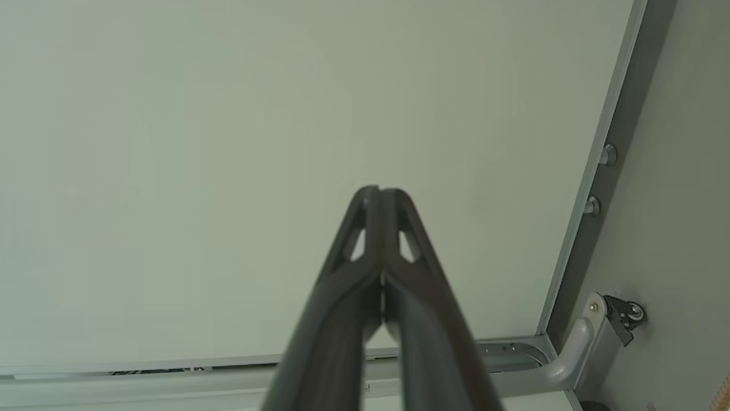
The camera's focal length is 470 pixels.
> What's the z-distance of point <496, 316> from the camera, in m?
about 0.926 m
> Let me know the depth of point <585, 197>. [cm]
about 77.9 cm
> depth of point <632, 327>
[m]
about 0.720 m
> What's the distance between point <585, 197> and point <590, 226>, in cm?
about 12.2 cm
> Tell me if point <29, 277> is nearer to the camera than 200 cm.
yes
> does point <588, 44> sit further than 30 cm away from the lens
yes
